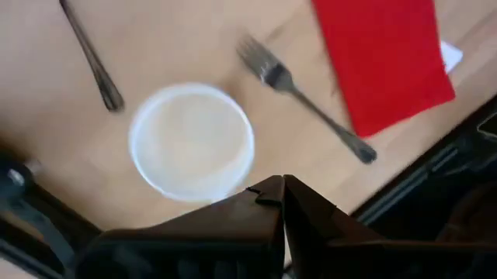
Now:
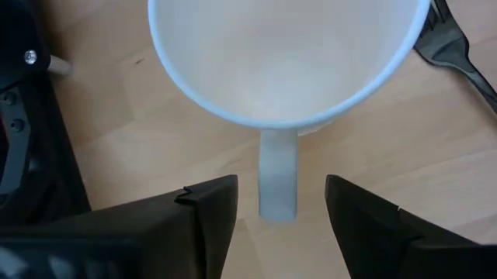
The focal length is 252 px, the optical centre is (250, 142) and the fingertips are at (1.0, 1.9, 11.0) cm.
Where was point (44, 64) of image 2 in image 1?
[28, 176]
